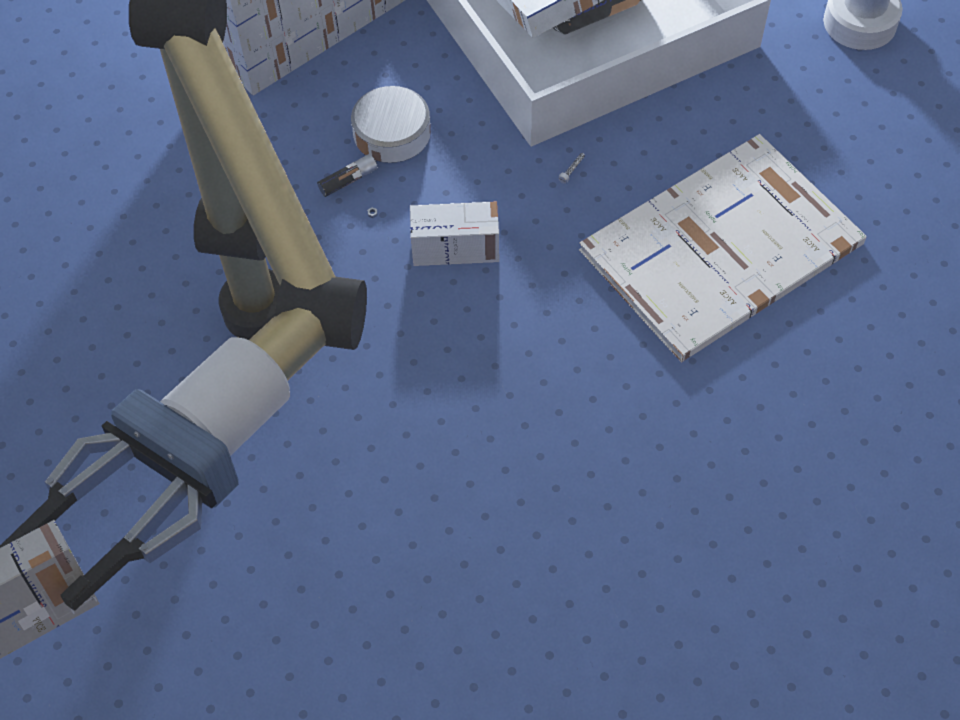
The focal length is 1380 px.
### The book at pixel x=721, y=246 — depth (meters)? Round it.
It's roughly 1.4 meters from the lens.

### the depth at the box at pixel x=454, y=233 (meters)? Round it.
1.4 meters, roughly.

### In this picture, how far from the camera is the battery at pixel x=347, y=175 (meters)? Round it.
About 1.5 meters from the camera.

### does the can at pixel x=391, y=124 sit closer to the lens than the spot at pixel x=41, y=587 does
True or false?
False

### Can you tell how far the spot at pixel x=189, y=264 is from the camera (meters)? Round it.
The camera is 1.4 meters from the spot at pixel x=189, y=264.

### What's the spatial distance between the book at pixel x=721, y=246 and the box at pixel x=454, y=233 (meters)? Round it.
Just about 0.3 meters.

### For this image, determine the depth of the spot at pixel x=957, y=36. (Unit: meters) Round it.
Its depth is about 1.6 meters.

### Tell me which of the spot at pixel x=889, y=456 and the spot at pixel x=260, y=94 sits nearer to the lens.
Pretty sure it's the spot at pixel x=889, y=456.

